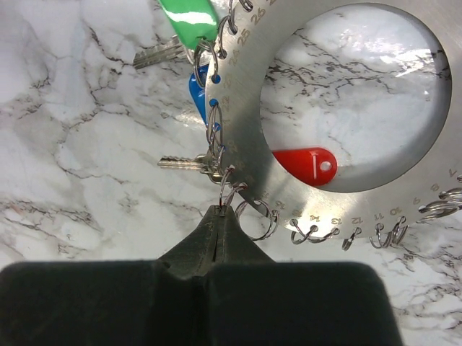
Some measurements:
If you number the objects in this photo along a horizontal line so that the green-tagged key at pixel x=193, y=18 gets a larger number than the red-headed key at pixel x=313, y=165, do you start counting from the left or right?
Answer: right
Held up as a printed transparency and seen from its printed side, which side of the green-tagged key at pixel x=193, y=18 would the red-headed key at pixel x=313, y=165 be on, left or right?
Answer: right
